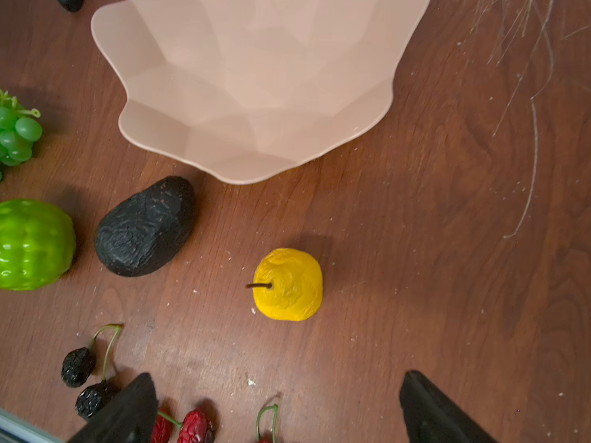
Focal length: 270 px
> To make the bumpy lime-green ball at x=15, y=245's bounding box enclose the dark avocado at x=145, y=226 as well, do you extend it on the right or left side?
right
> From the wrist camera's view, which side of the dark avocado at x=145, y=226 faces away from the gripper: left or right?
left
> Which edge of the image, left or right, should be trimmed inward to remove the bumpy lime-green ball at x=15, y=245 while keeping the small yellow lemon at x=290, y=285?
left
